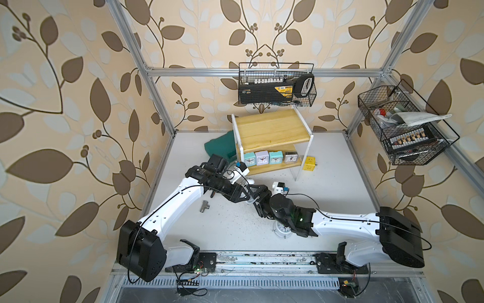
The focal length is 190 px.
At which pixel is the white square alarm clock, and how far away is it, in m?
(262, 157), 0.844 m
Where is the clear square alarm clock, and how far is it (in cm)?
(292, 157), 84.7 cm
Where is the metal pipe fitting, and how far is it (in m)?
(205, 205), 0.898 m
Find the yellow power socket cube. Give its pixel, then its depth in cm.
(309, 164), 100.2 cm
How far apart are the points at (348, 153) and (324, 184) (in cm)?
30.1
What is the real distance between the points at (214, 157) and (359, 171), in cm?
86.0
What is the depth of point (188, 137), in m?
1.23
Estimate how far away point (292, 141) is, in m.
0.74
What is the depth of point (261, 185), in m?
0.71
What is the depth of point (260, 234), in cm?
83.4
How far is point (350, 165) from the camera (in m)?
1.07
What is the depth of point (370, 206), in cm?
92.4
